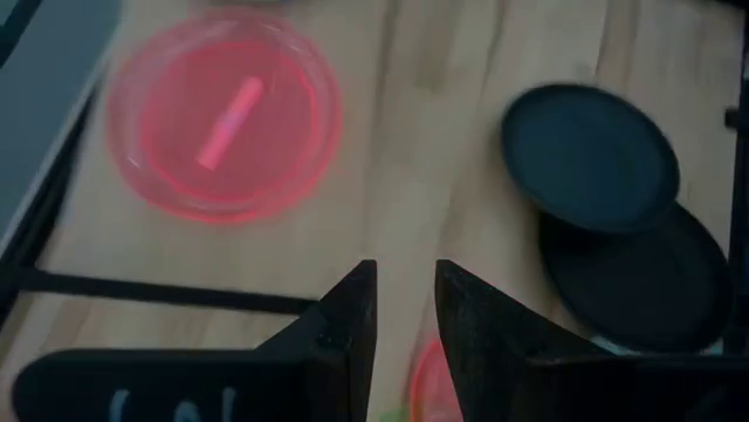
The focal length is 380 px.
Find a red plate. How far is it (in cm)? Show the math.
Pixel: (225, 104)
Opposite edges: (120, 171), (327, 68)
Size in the image = √((327 - 120)² + (171 - 68)²) = 231 px
Actual size ≈ 16.0 cm
Distance = focal length × actual size / size in the image = 380 × 16.0 / 231 = 26.3 cm
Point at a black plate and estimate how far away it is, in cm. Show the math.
Pixel: (589, 152)
Opposite edges: (504, 115), (673, 200)
Size in the image = √((673 - 504)² + (200 - 115)²) = 189 px
Actual size ≈ 19.5 cm
Distance = focal length × actual size / size in the image = 380 × 19.5 / 189 = 39.2 cm
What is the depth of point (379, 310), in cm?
39.1
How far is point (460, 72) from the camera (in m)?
0.461
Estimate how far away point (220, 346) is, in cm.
36.9
